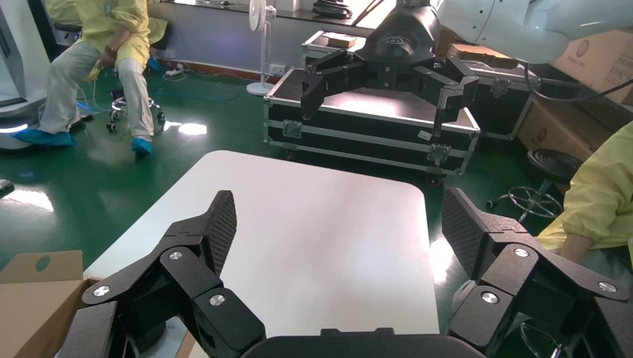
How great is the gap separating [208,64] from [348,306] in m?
3.96

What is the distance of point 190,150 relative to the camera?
238.1 centimetres

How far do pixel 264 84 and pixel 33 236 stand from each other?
263.3 cm

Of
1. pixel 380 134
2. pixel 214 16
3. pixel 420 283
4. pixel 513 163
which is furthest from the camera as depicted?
pixel 214 16

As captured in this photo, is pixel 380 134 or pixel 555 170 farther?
pixel 380 134

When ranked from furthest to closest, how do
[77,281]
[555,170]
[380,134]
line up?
[380,134]
[555,170]
[77,281]

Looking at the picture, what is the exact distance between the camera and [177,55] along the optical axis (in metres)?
3.89

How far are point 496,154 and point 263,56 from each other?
2450mm

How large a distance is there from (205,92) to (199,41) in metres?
0.82

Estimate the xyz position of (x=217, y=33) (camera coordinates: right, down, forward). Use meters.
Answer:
(-1.129, -1.687, 3.650)

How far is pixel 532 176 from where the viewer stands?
96.36 inches

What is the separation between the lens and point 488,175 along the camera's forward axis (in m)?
2.42

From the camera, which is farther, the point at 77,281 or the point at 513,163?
the point at 513,163

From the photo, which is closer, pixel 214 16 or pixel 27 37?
pixel 27 37

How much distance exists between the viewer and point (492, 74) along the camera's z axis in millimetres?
2438

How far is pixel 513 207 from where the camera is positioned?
212.8 centimetres

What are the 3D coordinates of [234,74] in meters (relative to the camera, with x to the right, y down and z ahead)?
(-0.987, -1.291, 3.865)

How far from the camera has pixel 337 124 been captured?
2.06 meters

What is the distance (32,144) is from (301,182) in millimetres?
2394

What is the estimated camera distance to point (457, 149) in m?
2.01

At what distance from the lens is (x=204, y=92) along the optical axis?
332.9cm

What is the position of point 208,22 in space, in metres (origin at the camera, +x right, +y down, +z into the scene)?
(-1.214, -1.790, 3.599)

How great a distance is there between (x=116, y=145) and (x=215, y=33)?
1.95 meters
